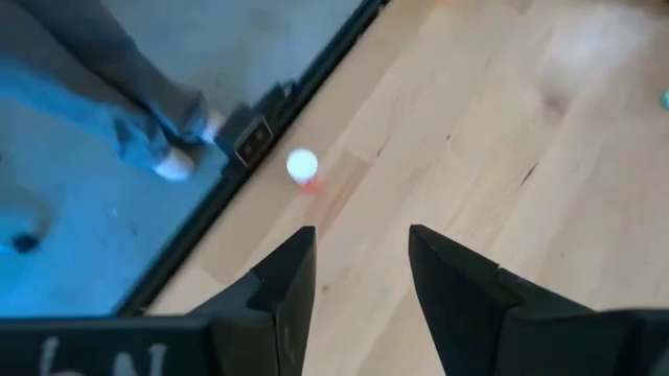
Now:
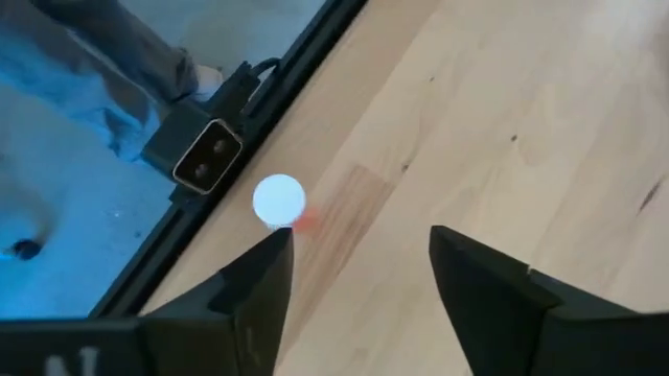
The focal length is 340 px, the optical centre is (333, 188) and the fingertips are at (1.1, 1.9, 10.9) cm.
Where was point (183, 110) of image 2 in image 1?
[242, 108]
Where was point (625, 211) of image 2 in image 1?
[514, 182]
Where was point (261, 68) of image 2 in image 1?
[285, 85]
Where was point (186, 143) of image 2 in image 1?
[243, 132]
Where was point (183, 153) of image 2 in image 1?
[239, 136]
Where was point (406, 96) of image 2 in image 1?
[382, 106]
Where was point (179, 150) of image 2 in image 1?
[239, 136]
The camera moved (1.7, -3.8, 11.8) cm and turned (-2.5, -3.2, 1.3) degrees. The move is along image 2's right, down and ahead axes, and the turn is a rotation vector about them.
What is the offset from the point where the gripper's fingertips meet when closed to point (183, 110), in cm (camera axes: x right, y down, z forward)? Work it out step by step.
Match in image 1: (242, 108)
Lens distortion: small
With the camera's turn undone = (242, 108) rotated by (2.5, 3.2, -1.3) degrees = (259, 95)
Parallax in x = 259 - 183 = 76 px
Pixels from centre = 259 - 333 = -74 px
Depth = (focal length * move right - pixels from centre * move ahead) / parallax = (340 * 1.7 - (-74) * 11.8) / 76 = (578 - (-873.2)) / 76 = 1451.2 / 76 = 19.1 cm
Right of the camera = (x - centre x) * depth / focal length = (183 - 333) * 19.1 / 340 = -8.4 cm
Down from the camera = (y - centre y) * depth / focal length = (110 - 188) * 19.1 / 340 = -4.4 cm
From the fingertips = (right, down, depth) - fingertips = (-8.4, -4.4, 19.1) - (1.1, 1.9, 10.9) = (-9.5, -6.3, 8.2) cm
Is that point where the fingertips would close? no
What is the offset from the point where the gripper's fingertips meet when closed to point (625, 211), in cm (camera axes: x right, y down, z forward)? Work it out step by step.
Match in image 1: (514, 182)
Lens distortion: small
With the camera's turn undone = (514, 182) rotated by (2.5, 3.2, -1.3) degrees = (539, 162)
Parallax in x = 539 - 625 = -86 px
Pixels from centre = 539 - 333 = 206 px
Depth = (focal length * move right - pixels from centre * move ahead) / parallax = (340 * 1.7 - 206 * 11.8) / (-86) = (578 - 2430.8) / (-86) = -1852.8 / (-86) = 21.5 cm
Right of the camera: about 18.8 cm
Down from the camera: about 1.5 cm
From the fingertips = (right, down, depth) - fingertips = (18.8, 1.5, 21.5) - (1.1, 1.9, 10.9) = (17.7, -0.4, 10.6) cm
Is that point where the fingertips would close? no
